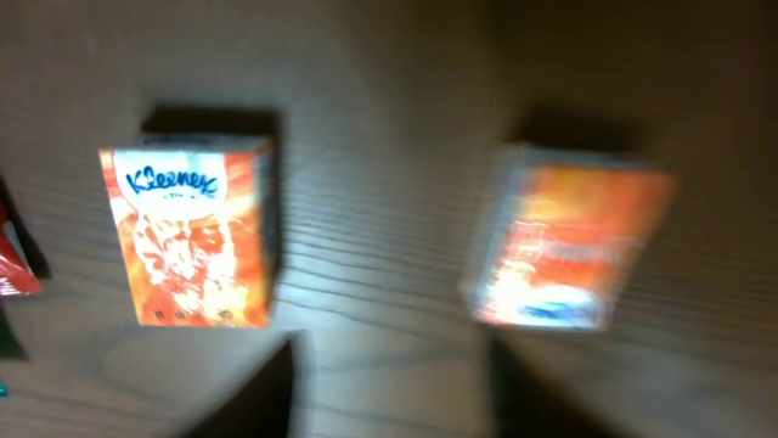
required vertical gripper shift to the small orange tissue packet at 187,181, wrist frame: Up: 2.8 centimeters.
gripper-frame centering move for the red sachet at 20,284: Left: 15.4 centimeters, down: 2.3 centimeters.
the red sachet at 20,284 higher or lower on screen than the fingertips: Higher.
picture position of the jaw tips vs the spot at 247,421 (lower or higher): Higher.
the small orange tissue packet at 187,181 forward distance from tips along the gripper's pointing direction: 5.0 centimeters.
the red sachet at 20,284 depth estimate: 16.5 centimeters.
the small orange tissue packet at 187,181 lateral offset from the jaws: Left: 6.5 centimeters.
